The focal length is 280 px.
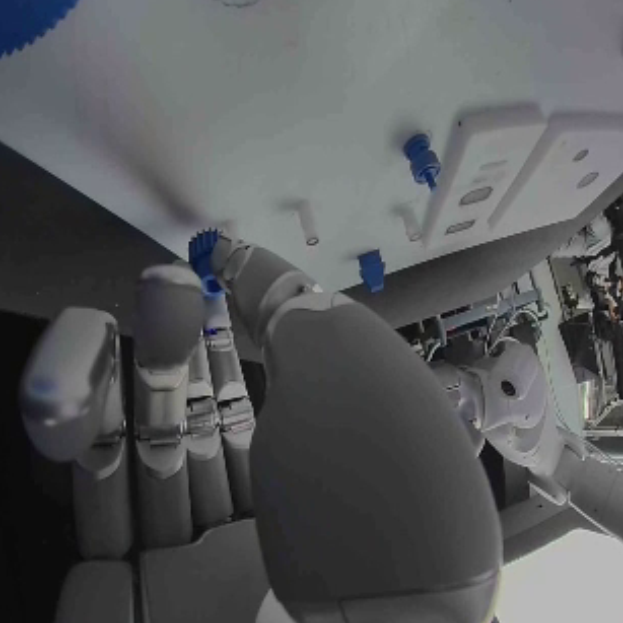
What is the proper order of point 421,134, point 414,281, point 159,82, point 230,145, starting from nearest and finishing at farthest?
point 159,82, point 230,145, point 421,134, point 414,281

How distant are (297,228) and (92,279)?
131 mm

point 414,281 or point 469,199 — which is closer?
point 469,199

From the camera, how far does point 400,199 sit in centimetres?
16.3

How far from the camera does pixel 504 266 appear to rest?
389 millimetres

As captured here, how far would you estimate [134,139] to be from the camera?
0.249 feet

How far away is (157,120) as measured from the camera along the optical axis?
75 mm

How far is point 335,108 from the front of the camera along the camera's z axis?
96 millimetres

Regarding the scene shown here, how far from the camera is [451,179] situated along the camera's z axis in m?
0.140

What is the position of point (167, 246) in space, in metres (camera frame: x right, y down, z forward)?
(-0.076, -0.030, 0.133)

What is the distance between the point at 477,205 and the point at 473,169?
4.6cm

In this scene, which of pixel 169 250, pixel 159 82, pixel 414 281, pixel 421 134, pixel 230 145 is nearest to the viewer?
pixel 159 82

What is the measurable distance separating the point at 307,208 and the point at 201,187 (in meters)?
0.057

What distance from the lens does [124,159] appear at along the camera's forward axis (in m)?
0.080

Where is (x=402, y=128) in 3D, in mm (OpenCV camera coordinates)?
(42, -66, 112)

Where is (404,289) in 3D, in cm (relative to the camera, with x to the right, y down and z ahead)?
(12.6, -2.6, 36.1)

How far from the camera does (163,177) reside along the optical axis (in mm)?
96

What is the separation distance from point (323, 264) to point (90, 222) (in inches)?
6.45

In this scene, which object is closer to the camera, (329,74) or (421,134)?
(329,74)

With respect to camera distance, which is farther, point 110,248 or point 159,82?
point 110,248

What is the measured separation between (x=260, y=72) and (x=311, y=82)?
0.70 inches

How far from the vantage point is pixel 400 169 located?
0.452 feet

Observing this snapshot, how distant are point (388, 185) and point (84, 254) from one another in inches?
6.73
